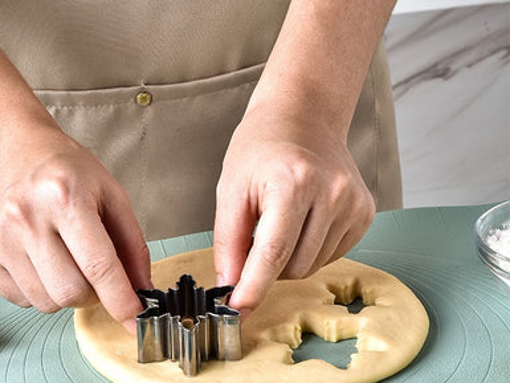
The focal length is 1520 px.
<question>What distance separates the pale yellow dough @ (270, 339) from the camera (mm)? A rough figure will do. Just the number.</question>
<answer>1122</answer>
